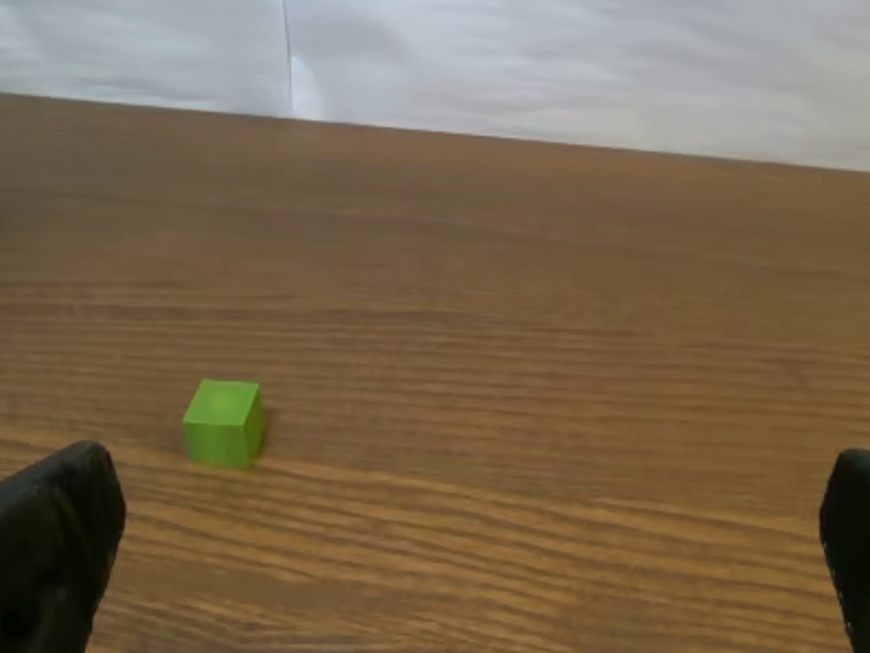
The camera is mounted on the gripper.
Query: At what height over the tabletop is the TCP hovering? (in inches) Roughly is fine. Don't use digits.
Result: seven inches
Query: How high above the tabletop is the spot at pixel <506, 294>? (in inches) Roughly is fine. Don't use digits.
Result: zero inches
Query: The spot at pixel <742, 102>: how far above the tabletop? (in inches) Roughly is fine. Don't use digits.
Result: two inches
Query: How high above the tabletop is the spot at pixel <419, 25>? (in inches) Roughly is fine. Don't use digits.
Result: four inches
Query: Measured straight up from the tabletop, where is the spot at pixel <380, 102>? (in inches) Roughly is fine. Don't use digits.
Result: one inch
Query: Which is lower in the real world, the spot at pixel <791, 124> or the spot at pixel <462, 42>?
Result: the spot at pixel <791, 124>
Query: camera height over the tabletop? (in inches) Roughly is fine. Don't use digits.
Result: ten inches
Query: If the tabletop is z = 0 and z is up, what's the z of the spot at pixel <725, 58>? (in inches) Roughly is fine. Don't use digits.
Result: three inches
